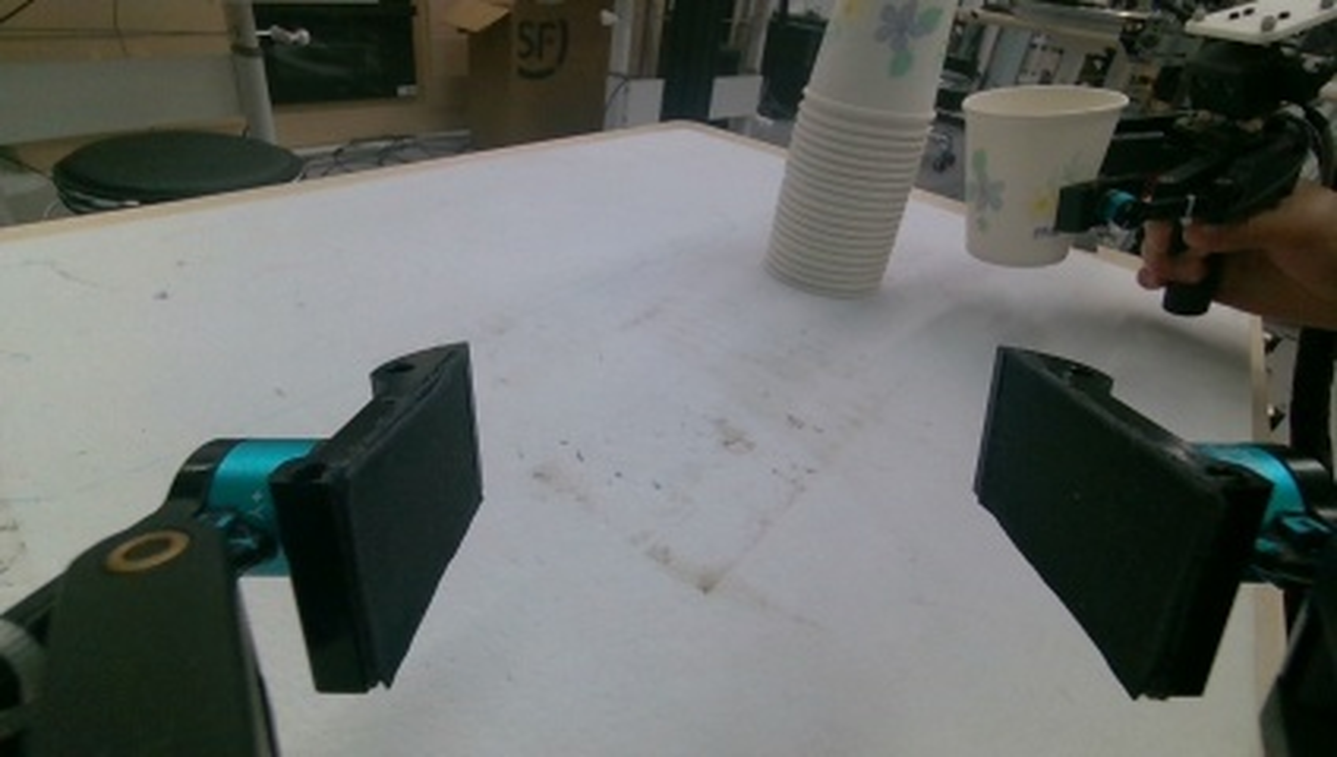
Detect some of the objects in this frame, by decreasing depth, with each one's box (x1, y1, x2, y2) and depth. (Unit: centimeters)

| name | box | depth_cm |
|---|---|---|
| cardboard box | [445, 0, 612, 148] | 248.4 |
| black round stool | [54, 132, 303, 214] | 98.8 |

